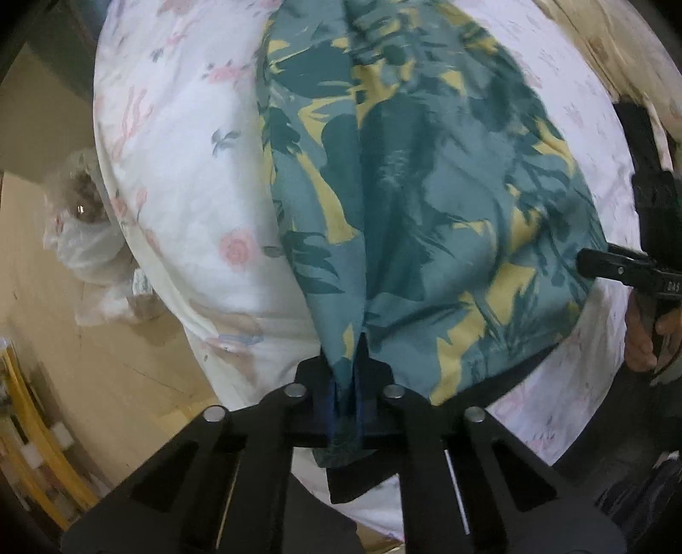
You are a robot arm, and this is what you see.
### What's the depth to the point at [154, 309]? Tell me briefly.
In camera coordinates, the point at [154, 309] has a depth of 48.8 centimeters.

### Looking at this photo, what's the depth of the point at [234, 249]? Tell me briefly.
The estimated depth of the point at [234, 249] from the camera is 13.8 centimeters.

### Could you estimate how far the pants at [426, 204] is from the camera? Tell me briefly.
In this image, the depth of the pants at [426, 204] is roughly 14.1 centimeters.

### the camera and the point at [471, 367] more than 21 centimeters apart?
no

